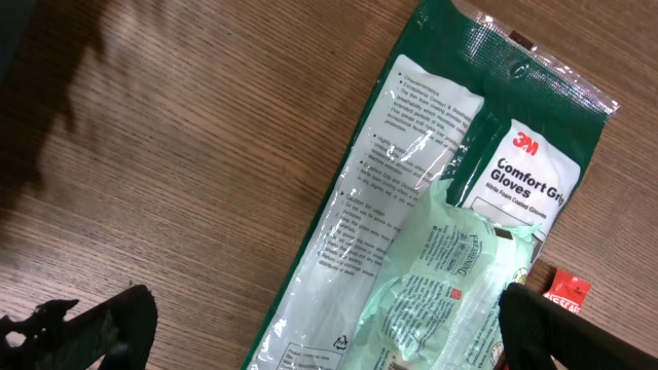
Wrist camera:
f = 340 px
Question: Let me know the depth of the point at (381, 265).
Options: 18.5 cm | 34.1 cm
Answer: 18.5 cm

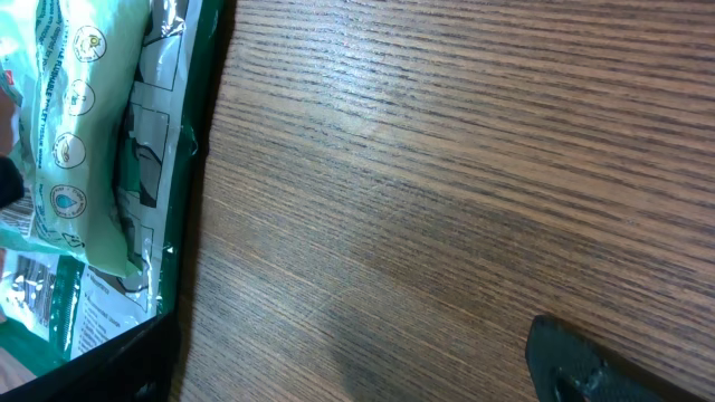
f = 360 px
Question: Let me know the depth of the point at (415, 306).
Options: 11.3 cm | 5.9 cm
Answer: 11.3 cm

